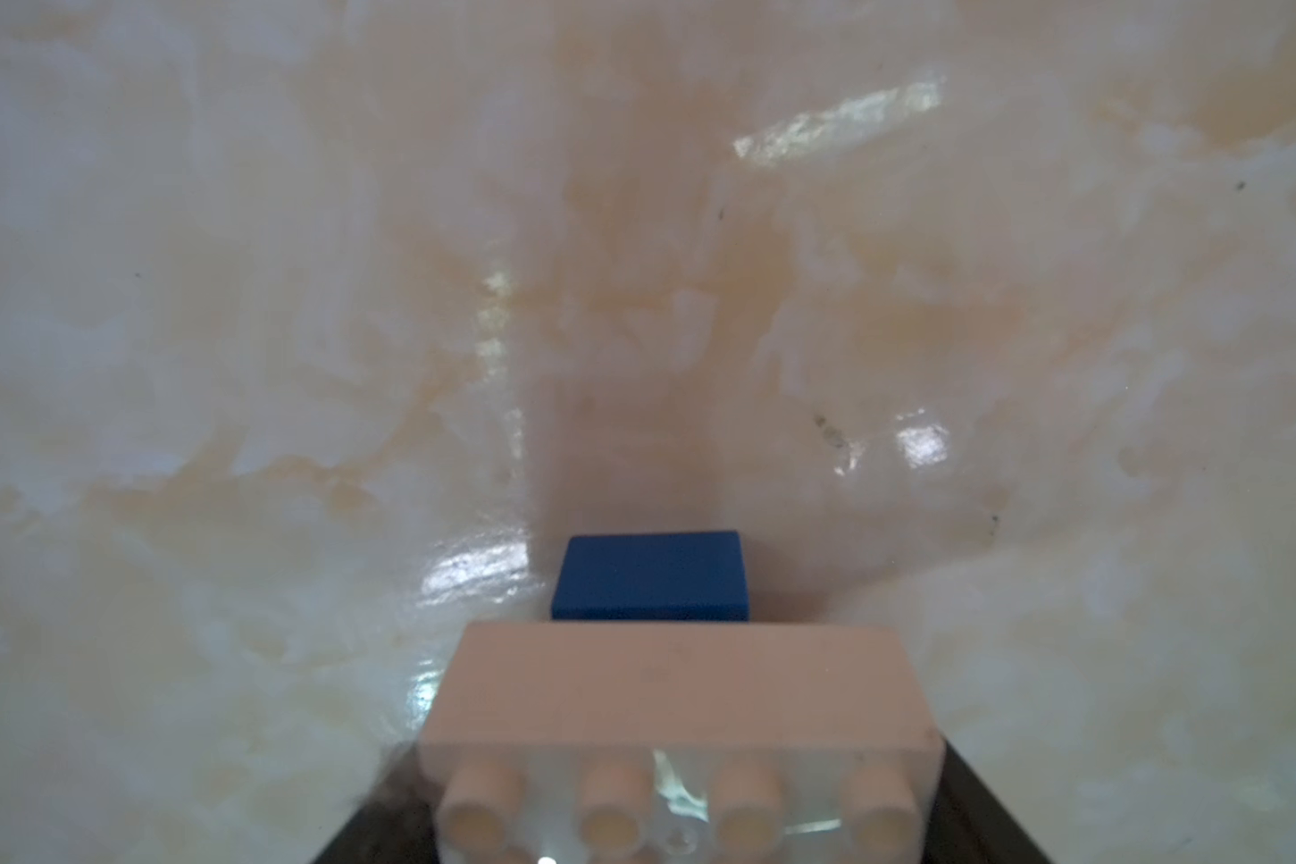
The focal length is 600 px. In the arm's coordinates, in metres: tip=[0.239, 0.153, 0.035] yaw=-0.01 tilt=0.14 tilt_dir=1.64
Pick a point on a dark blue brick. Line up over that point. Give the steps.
Dark blue brick: pixel (651, 576)
Going straight down, the gripper lands at: (668, 752)
Error right in the image: about -0.003 m
Error up in the image: about 0.021 m
Image right, in the arm's axes = (cos(yaw), sin(yaw)) = (cos(-0.01), sin(-0.01)) = (1.000, -0.010)
Image up, in the arm's axes = (-sin(yaw), cos(yaw)) = (0.010, 1.000)
Move = error right * image right + error up * image up = -0.003 * (1.000, -0.010) + 0.021 * (0.010, 1.000) = (-0.003, 0.021) m
New position = tip + move = (0.239, 0.153) + (-0.003, 0.021) = (0.236, 0.174) m
Distance to move = sqrt((-0.003)^2 + 0.021^2) = 0.021 m
Already lined up (within 0.02 m)? 0.021 >= 0.02, so no
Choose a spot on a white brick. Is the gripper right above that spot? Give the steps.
White brick: pixel (684, 734)
Going straight down, the gripper lands at: (668, 752)
Error right in the image: about 0.002 m
Error up in the image: about 0.022 m
Image right, in the arm's axes = (cos(yaw), sin(yaw)) = (cos(-0.01), sin(-0.01)) = (1.000, -0.010)
Image up, in the arm's axes = (-sin(yaw), cos(yaw)) = (0.010, 1.000)
Move = error right * image right + error up * image up = 0.002 * (1.000, -0.010) + 0.022 * (0.010, 1.000) = (0.002, 0.022) m
New position = tip + move = (0.239, 0.153) + (0.002, 0.022) = (0.241, 0.175) m
Distance to move = sqrt(0.002^2 + 0.022^2) = 0.022 m
Lined up (within 0.02 m)? 0.022 >= 0.02, so no
